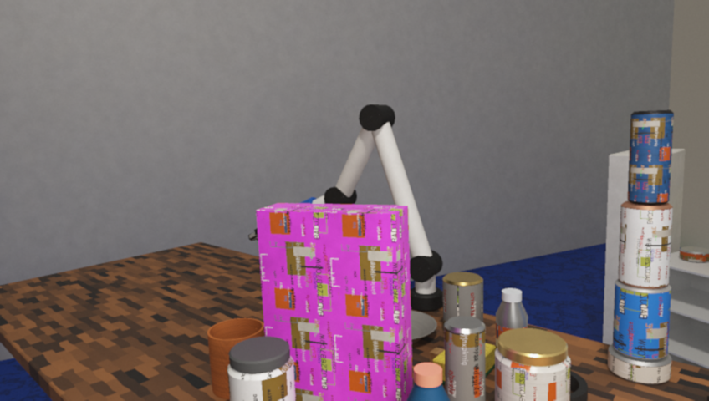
1. Estimate the real-world distance between the can at (641, 322) and pixel (444, 291). Give it in inches.
Roughly 12.6 inches.
2. Please give distance of pixel (624, 327) from pixel (113, 366). Give it in inches.
About 33.1 inches, straight-line.
3. What's the depth of pixel (113, 366) in this frame, in inches?
34.2 inches.
